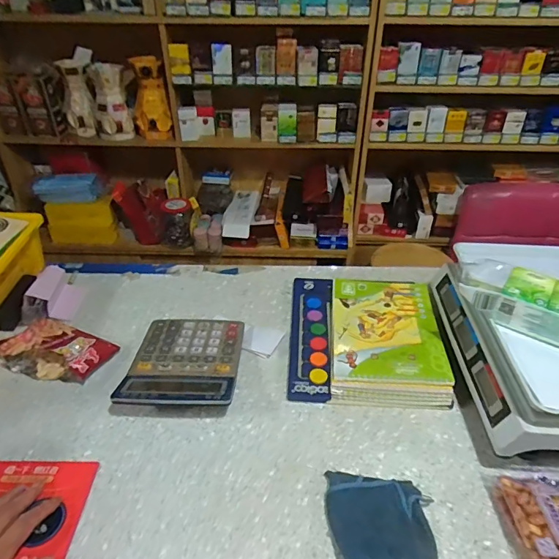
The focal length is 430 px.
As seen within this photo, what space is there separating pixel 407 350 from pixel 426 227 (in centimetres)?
107.6

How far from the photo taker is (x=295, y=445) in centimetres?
55.4

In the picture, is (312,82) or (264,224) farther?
(264,224)

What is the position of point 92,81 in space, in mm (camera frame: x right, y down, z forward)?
(-593, -627, 1350)

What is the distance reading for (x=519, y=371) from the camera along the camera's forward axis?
0.503 meters

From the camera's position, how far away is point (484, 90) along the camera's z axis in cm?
133.2

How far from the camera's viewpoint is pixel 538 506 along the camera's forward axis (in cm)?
44.7

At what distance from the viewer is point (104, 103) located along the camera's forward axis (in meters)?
1.368

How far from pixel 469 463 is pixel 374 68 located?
1.164 meters

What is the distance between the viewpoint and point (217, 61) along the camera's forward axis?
1284 mm

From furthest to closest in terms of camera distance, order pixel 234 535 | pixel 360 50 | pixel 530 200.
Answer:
pixel 530 200
pixel 360 50
pixel 234 535

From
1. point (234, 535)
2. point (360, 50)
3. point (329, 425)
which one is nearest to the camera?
point (234, 535)

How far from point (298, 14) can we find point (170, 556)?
4.221ft

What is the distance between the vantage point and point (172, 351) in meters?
0.658

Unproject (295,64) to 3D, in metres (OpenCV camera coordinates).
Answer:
(0.048, -0.649, 1.287)

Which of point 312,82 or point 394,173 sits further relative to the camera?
point 394,173

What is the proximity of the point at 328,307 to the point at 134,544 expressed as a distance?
447mm

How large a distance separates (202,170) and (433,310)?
122.9 centimetres

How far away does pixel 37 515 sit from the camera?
466mm

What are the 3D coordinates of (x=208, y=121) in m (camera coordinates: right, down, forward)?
(-0.240, -0.533, 1.433)

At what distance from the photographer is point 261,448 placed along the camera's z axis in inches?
21.74

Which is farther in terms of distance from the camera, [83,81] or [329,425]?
[83,81]

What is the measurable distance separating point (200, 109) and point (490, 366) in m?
1.277
